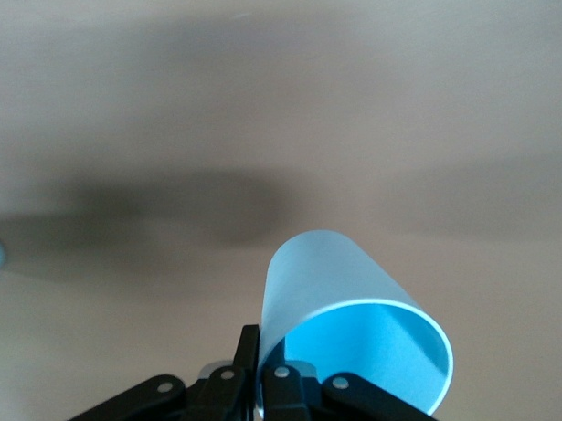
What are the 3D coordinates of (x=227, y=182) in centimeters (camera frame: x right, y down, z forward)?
(-4.7, -2.5, 31.0)

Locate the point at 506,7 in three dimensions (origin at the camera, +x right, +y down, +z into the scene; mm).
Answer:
(145, -131, 224)

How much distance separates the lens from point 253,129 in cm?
28.4

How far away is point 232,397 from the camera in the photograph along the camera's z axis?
10.3 centimetres

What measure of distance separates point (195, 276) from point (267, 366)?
0.848 feet

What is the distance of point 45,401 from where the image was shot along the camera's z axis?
0.524 meters

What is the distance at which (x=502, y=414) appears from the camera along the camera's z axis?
0.425 metres

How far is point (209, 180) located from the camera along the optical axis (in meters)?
0.311

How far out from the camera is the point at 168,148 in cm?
30.1

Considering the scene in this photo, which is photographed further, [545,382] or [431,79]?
[545,382]

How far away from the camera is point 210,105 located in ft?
0.914

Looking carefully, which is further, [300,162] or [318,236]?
[300,162]

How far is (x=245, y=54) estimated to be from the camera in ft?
0.842

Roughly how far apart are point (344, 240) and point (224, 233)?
162mm

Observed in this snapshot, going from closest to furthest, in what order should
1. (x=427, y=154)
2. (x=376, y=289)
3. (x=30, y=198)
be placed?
(x=376, y=289) → (x=427, y=154) → (x=30, y=198)

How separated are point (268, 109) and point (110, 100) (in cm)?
12.9

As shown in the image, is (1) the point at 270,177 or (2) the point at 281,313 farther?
(1) the point at 270,177

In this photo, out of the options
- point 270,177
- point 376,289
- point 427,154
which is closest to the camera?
point 376,289

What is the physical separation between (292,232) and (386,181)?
0.095 m

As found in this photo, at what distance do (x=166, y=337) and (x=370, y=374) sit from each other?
31.2 centimetres

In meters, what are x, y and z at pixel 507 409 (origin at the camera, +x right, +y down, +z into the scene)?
(0.275, 0.242, 0.419)

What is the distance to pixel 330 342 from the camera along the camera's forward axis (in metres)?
0.197

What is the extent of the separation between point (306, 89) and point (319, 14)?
5.0 centimetres
